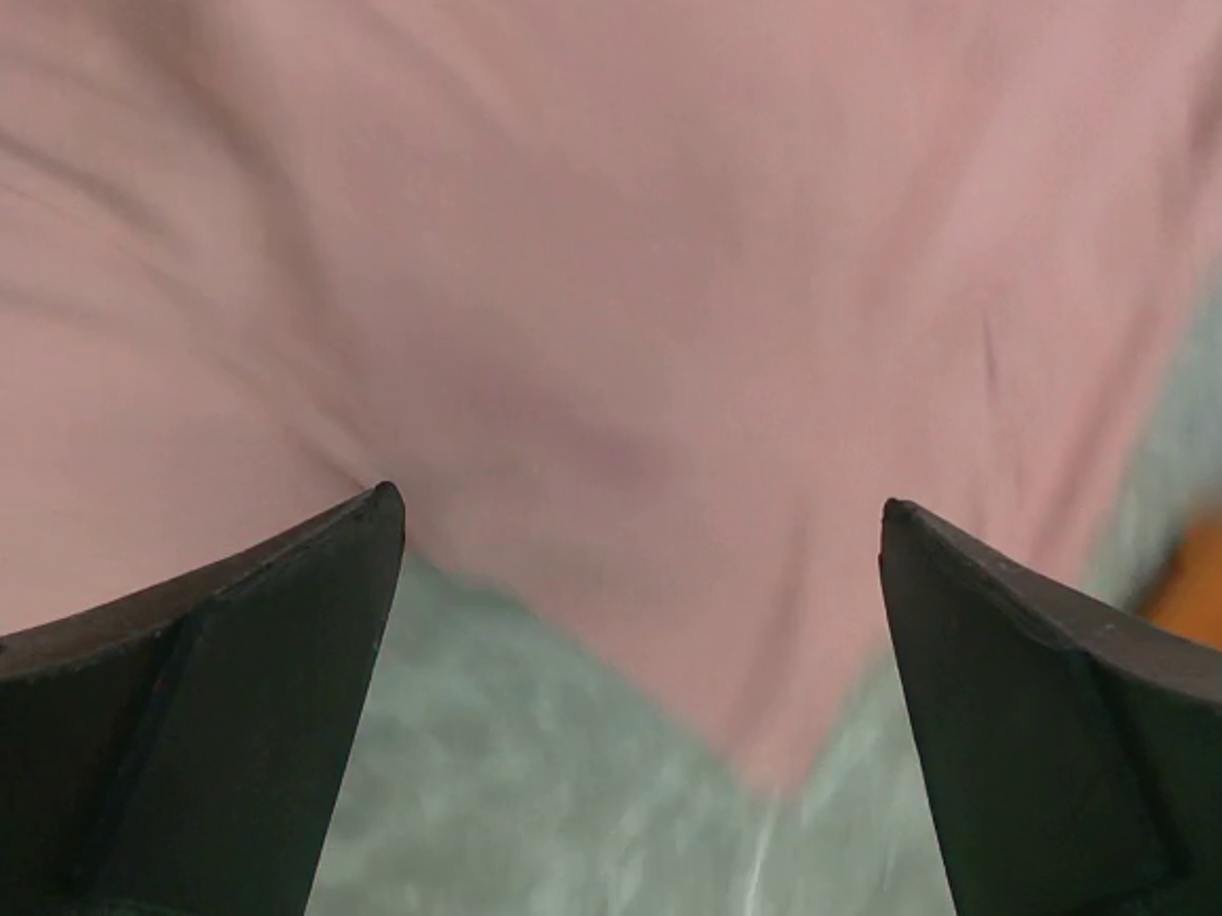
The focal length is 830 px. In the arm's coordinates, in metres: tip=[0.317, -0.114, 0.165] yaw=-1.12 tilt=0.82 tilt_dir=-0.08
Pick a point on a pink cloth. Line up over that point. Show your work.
Pink cloth: at (663, 235)
Going straight down, the gripper lands at: (448, 387)
Gap right in the picture ≈ 0.079 m
Gap up in the picture ≈ 0.052 m
Picture right, in the arm's axes = (cos(yaw), sin(yaw)) = (cos(-1.12), sin(-1.12)) = (0.436, -0.900)
Picture up, in the arm's axes = (-sin(yaw), cos(yaw)) = (0.900, 0.436)
Move = gap right * picture right + gap up * picture up = 0.079 * (0.436, -0.900) + 0.052 * (0.900, 0.436) = (0.081, -0.048) m
New position = tip + move = (0.317, -0.114) + (0.081, -0.048) = (0.398, -0.162) m
Distance to move = sqrt(0.081^2 + (-0.048)^2) = 0.094 m
Lined up before the move (within 0.02 m)? 0.094 >= 0.02, so no
